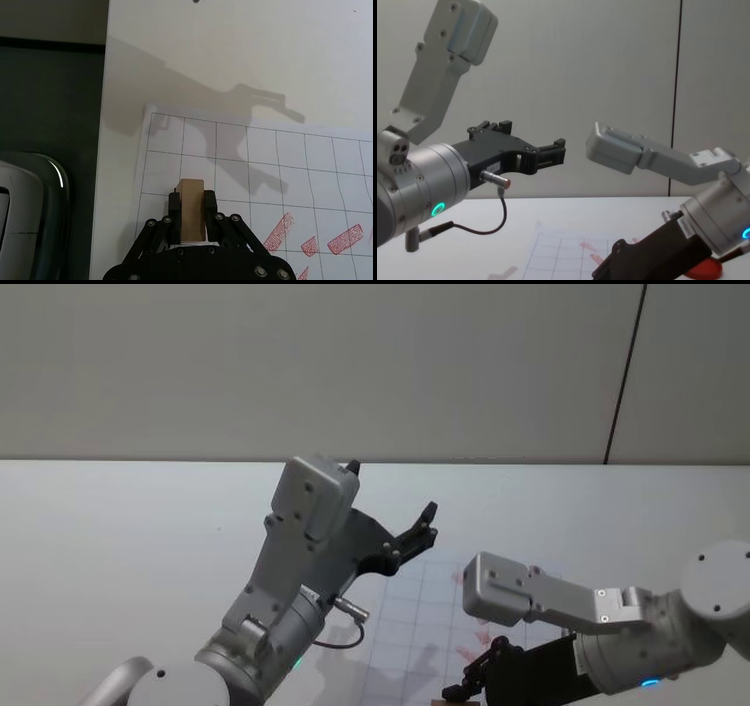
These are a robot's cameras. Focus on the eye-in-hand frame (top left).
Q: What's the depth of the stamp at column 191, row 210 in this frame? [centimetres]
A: Approximately 16 centimetres.
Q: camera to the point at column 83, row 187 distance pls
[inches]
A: 31 inches, roughly.
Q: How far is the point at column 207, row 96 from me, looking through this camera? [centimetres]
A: About 25 centimetres.
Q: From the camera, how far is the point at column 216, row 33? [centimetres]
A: 29 centimetres.
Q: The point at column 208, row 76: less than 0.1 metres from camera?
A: no
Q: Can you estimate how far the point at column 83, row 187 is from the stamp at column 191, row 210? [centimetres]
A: Around 74 centimetres.
